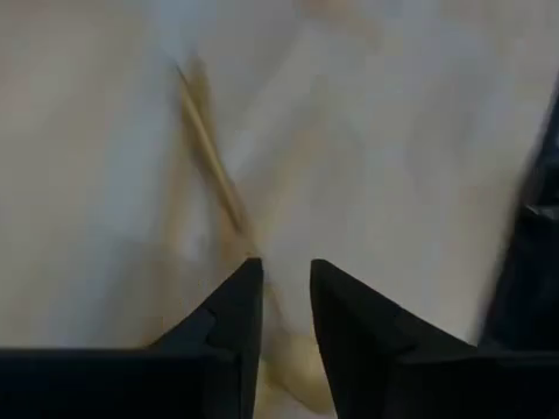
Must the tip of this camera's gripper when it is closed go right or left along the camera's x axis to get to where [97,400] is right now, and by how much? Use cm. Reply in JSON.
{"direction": "left", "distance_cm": 2.0}

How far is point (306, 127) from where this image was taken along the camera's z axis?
8.40 inches

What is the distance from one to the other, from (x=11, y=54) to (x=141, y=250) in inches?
3.91

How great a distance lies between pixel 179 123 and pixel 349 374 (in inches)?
5.61

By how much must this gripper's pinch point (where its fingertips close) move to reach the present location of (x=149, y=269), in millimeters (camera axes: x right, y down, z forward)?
(-63, 7, 59)

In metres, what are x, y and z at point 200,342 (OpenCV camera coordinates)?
(-0.013, 0.021, 0.059)

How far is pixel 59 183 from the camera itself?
0.509ft

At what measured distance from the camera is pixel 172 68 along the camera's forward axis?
0.181 m

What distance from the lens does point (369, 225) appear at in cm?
22.7

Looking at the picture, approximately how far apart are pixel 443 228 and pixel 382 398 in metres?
0.212

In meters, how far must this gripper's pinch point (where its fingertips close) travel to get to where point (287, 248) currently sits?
0.091

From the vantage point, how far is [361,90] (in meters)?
0.234

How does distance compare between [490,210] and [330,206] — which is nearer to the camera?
[330,206]

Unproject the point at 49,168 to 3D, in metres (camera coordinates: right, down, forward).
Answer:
(-0.098, -0.018, 0.154)

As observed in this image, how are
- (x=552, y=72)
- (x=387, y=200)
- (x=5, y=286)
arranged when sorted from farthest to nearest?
(x=552, y=72) > (x=387, y=200) > (x=5, y=286)

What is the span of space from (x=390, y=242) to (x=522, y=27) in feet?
0.734

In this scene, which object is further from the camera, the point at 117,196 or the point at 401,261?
the point at 401,261

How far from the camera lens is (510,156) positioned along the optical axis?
29.2 centimetres

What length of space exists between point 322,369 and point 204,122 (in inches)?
5.19

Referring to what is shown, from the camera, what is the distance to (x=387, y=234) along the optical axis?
23.2 cm

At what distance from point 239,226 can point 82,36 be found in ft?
0.370

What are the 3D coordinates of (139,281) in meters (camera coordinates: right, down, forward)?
(-0.063, 0.032, 0.166)

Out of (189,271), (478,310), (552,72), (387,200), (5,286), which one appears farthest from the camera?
(552,72)

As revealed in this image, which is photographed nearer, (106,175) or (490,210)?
(106,175)

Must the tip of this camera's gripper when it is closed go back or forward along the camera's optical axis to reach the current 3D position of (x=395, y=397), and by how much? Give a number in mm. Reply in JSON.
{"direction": "back", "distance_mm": 51}

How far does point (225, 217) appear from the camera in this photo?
0.187 metres

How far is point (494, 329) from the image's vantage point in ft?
0.848
